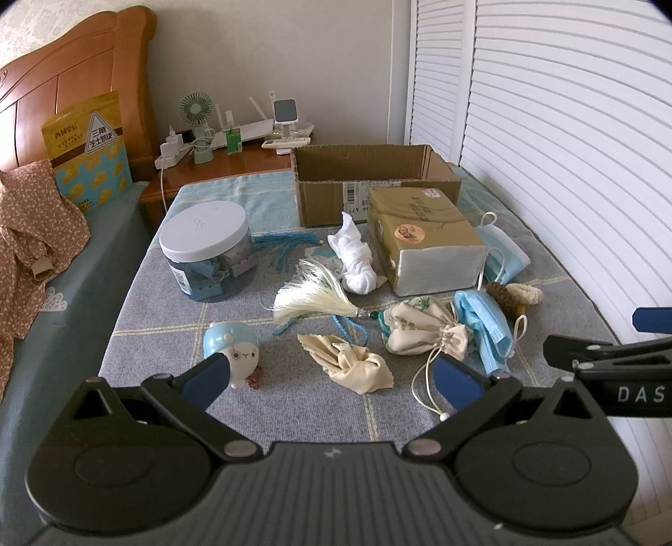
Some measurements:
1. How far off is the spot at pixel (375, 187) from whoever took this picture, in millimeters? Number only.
373
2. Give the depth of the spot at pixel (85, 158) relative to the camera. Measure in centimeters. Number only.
59.1
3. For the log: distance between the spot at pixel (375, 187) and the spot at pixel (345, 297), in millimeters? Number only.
157
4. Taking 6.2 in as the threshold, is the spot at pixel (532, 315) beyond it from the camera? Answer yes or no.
Yes
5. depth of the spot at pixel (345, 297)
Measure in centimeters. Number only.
29.7
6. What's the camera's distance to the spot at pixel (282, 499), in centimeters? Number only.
4.5
